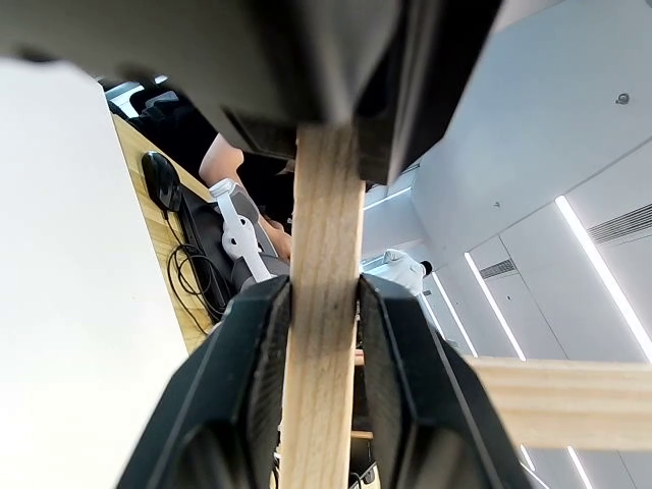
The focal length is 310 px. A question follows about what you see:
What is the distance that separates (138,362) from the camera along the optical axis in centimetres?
29.9

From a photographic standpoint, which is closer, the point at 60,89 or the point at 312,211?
the point at 312,211

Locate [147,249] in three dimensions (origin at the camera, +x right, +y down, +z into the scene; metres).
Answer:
(-0.225, -0.018, 0.389)

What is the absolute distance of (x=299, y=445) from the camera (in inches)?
4.01

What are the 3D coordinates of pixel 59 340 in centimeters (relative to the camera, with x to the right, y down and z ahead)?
(-20.3, 5.9, 23.4)

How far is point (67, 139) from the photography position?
33.3 centimetres

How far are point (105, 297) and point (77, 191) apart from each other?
4.68 inches

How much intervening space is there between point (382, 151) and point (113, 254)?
1.137 feet

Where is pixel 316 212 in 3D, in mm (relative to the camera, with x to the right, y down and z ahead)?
(-3, -16, 94)

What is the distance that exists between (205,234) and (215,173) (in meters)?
0.265

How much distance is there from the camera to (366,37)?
0.044m

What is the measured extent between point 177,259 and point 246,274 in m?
0.115

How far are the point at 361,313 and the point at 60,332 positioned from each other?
26.1 cm

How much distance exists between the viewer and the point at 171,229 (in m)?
0.480

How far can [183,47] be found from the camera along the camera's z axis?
4.1 centimetres

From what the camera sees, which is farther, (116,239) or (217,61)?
(116,239)

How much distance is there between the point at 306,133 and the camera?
9.3cm

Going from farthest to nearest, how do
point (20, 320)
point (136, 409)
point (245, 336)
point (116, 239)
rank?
point (116, 239) → point (136, 409) → point (20, 320) → point (245, 336)

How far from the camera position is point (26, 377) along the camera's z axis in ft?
0.659

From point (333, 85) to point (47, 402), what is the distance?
0.276 meters

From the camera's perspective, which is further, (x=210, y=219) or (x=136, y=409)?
(x=210, y=219)

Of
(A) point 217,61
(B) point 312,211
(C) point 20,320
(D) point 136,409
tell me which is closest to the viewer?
(A) point 217,61

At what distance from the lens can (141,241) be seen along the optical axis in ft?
1.258
